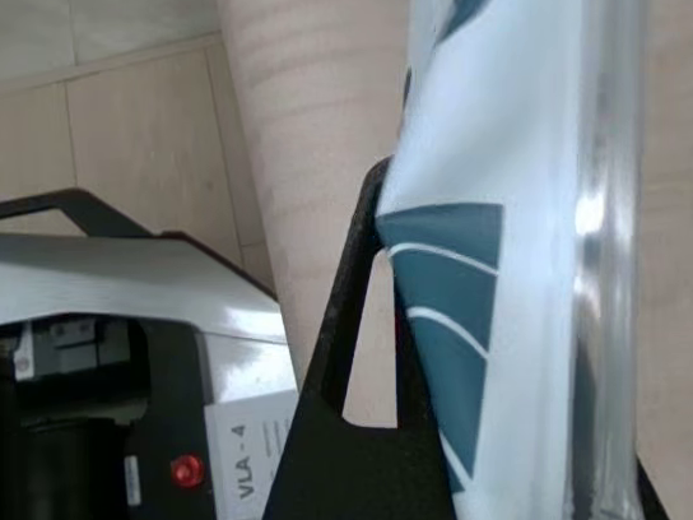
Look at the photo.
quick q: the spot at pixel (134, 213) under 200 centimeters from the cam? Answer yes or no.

yes

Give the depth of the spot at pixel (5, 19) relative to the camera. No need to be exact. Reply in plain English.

It's about 134 centimeters away.

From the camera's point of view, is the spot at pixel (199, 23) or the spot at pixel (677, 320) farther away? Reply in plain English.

It's the spot at pixel (199, 23).

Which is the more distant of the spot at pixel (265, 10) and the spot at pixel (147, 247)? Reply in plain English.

The spot at pixel (147, 247) is farther.

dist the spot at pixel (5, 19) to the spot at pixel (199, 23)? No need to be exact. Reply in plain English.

About 34 centimeters apart.

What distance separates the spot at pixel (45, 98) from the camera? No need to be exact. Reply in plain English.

The camera is 127 centimeters from the spot at pixel (45, 98).

